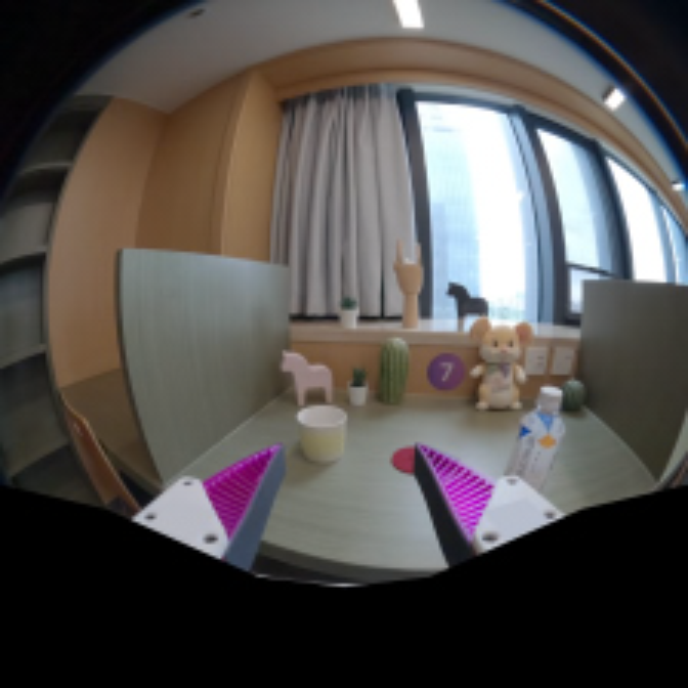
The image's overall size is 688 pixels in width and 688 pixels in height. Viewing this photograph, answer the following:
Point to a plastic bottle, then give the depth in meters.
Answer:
(545, 434), 0.212 meters

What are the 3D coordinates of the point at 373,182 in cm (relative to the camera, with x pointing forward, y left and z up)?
(100.9, -12.3, 69.2)

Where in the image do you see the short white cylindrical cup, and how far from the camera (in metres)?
[324, 434], 0.452 metres

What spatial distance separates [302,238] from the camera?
1.077m

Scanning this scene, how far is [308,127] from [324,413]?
4.317 ft

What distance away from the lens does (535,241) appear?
114.1 cm

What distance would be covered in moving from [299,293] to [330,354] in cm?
36.7

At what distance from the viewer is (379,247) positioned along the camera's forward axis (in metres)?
1.041

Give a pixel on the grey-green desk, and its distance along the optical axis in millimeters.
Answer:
(354, 492), 388 millimeters

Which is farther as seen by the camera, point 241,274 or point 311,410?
point 241,274

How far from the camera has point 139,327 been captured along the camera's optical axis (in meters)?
0.324

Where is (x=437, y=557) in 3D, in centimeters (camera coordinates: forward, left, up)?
(23.8, -11.7, -27.0)

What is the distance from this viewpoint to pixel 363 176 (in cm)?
100.4

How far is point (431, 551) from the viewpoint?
0.251m

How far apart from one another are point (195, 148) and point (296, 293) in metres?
0.904

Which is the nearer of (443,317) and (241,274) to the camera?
(241,274)

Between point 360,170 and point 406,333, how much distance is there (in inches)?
30.29

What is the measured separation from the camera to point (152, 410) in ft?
1.140

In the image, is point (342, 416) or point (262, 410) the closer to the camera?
point (342, 416)

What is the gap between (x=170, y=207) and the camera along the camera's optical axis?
92.9 cm
